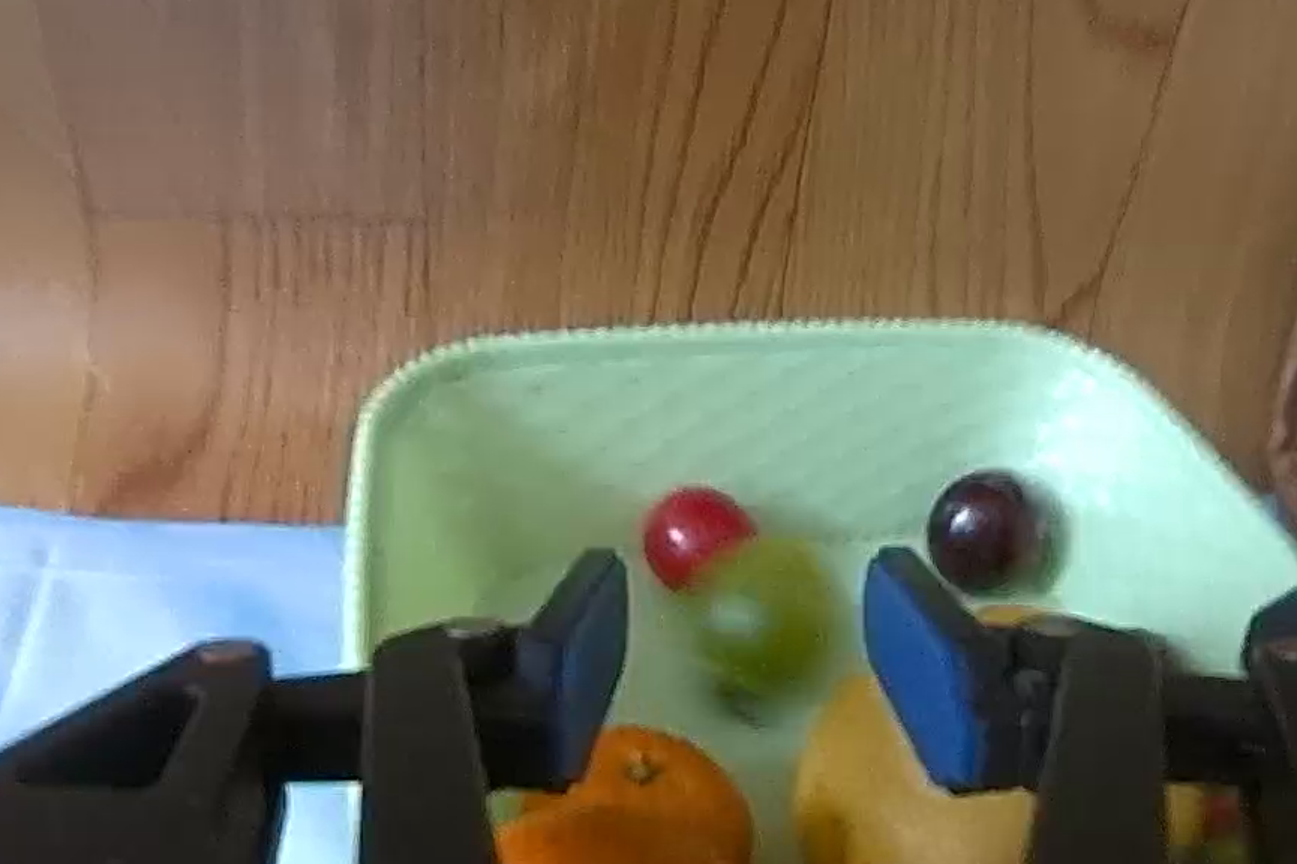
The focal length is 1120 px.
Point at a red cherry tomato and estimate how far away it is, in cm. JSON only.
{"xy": [694, 531], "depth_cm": 23.0}
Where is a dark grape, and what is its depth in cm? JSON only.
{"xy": [979, 527], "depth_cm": 24.6}
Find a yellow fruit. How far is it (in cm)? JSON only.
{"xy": [886, 786], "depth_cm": 15.2}
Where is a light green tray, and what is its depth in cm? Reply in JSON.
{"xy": [587, 404], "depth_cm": 23.4}
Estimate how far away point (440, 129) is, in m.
0.243
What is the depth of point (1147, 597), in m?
0.231
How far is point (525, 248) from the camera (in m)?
0.267
